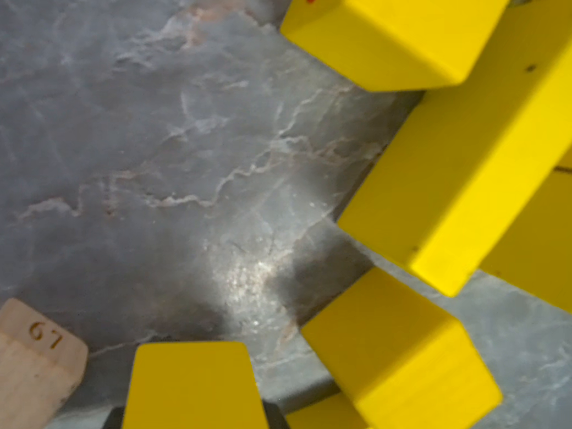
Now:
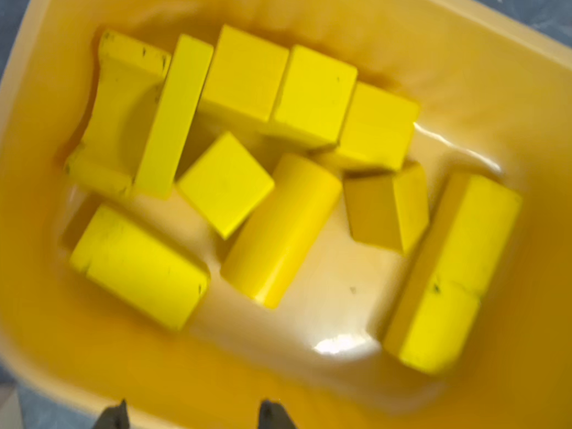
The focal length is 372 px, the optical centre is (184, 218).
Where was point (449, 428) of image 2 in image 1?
out of view
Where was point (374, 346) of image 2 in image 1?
out of view
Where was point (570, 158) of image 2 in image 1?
out of view
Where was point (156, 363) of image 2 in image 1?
out of view
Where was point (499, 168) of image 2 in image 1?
out of view
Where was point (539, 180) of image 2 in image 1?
out of view
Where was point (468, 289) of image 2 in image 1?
out of view
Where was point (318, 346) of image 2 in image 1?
out of view
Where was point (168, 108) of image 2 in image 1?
out of view
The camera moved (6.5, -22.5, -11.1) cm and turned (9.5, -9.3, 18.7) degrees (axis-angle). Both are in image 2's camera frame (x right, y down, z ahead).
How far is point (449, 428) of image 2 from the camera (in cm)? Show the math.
Same point in image 1: out of view, so can't triangulate
Estimated depth ≈ 17.6 cm
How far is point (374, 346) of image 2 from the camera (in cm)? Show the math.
Same point in image 1: out of view, so can't triangulate
Estimated depth ≈ 19.3 cm
